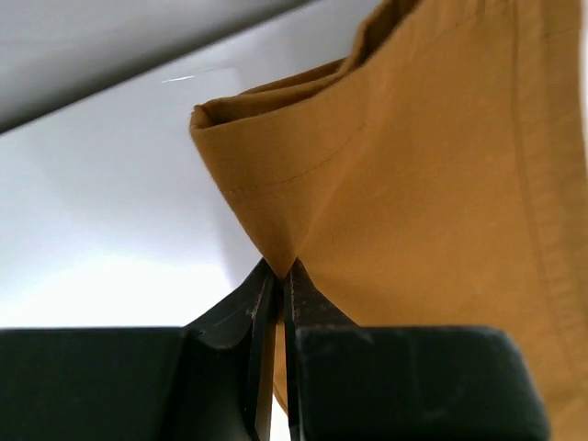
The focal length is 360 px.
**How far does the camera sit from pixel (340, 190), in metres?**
0.154 metres

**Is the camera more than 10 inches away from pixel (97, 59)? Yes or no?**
no

